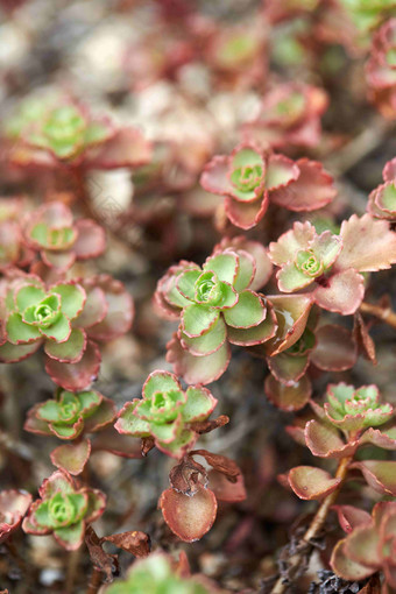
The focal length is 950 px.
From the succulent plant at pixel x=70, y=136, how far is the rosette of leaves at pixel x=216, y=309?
8.3 centimetres
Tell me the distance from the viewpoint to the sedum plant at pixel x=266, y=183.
25.1 centimetres
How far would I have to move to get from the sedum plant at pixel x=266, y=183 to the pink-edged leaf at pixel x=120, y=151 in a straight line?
5.8 centimetres
